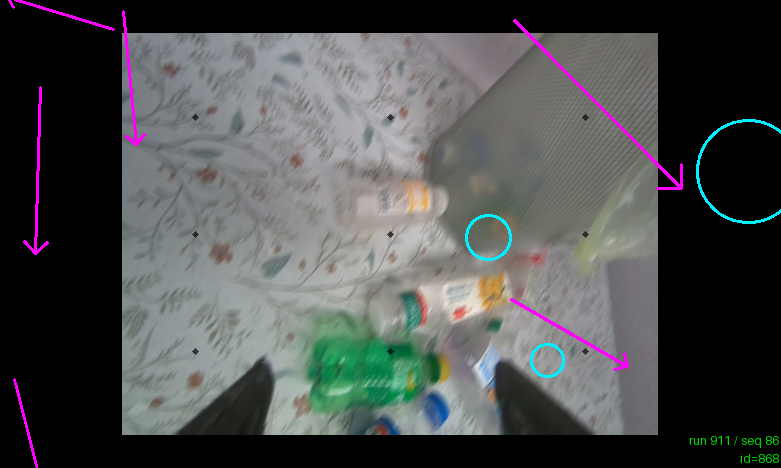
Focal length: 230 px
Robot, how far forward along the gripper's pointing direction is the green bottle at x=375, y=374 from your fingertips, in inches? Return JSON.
{"result_in": 3.3}
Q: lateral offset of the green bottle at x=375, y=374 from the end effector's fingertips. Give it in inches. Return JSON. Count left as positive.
{"left_in": 0.3}
